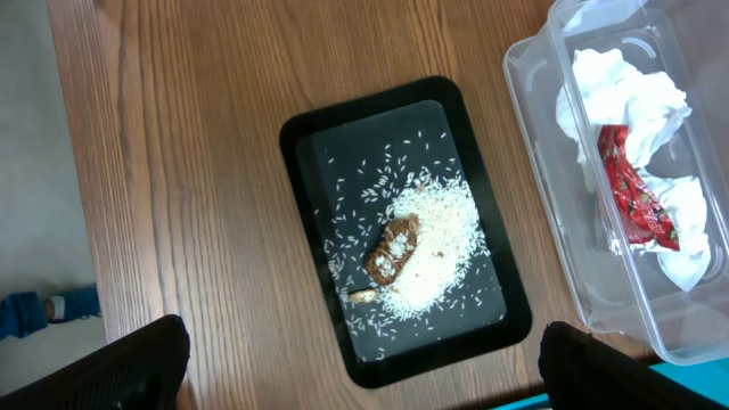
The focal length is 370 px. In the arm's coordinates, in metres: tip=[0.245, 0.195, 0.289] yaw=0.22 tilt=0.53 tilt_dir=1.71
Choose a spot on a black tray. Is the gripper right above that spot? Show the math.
Black tray: at (411, 119)
Spot straight below the gripper: (351, 257)
Error right in the image ≈ 0.063 m
Error up in the image ≈ 0.149 m
Image right, in the arm's axes = (cos(yaw), sin(yaw)) = (cos(0.22), sin(0.22)) = (0.976, 0.218)
Image up, in the arm's axes = (-sin(yaw), cos(yaw)) = (-0.218, 0.976)
Move = error right × image right + error up × image up = 0.063 × (0.976, 0.218) + 0.149 × (-0.218, 0.976) = (0.029, 0.159) m
New position = tip + move = (0.245, 0.195) + (0.029, 0.159) = (0.274, 0.354) m
Length of the move = √(0.029² + 0.159²) = 0.162 m
Lined up (within 0.02 m)? 0.162 ≥ 0.02, so no
